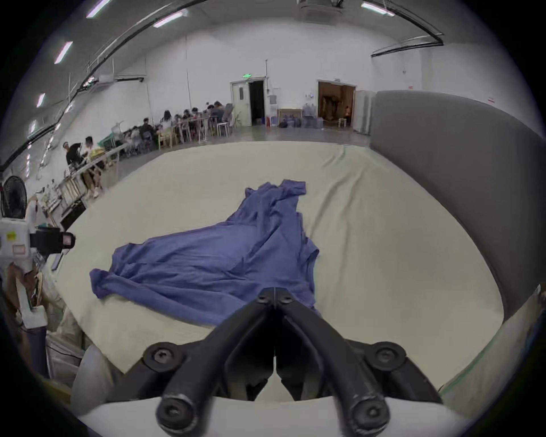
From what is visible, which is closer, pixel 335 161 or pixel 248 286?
pixel 248 286

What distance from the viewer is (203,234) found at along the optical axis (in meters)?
0.378

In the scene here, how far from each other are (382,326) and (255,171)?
68.7 cm

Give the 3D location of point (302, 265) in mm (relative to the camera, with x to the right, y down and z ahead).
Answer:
(56, 89, 296)

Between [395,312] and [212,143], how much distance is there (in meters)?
4.701

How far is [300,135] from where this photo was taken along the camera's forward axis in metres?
4.263

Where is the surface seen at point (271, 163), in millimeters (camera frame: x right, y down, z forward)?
(-9, -270, 767)

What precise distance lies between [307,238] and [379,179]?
53.4 cm

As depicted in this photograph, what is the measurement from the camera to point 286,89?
507.7cm

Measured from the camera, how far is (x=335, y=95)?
536.0 cm

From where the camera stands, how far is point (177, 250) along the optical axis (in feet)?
1.106

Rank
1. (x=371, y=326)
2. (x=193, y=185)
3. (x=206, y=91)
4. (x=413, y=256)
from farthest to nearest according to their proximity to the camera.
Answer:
(x=206, y=91), (x=193, y=185), (x=413, y=256), (x=371, y=326)

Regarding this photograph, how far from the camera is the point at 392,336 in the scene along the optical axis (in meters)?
0.169

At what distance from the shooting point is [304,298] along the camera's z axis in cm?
23.9

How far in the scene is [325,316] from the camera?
0.222 metres

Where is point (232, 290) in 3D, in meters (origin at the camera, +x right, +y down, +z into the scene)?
(-0.072, 0.126, 0.262)

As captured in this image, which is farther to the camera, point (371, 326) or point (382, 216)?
point (382, 216)

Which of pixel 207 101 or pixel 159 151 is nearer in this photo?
pixel 159 151

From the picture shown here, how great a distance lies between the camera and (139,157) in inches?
164.85

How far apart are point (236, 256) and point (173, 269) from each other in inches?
5.61

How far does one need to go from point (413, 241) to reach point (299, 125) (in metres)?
6.360

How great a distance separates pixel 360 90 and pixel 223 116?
5683 millimetres

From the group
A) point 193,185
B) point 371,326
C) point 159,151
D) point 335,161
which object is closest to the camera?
point 371,326
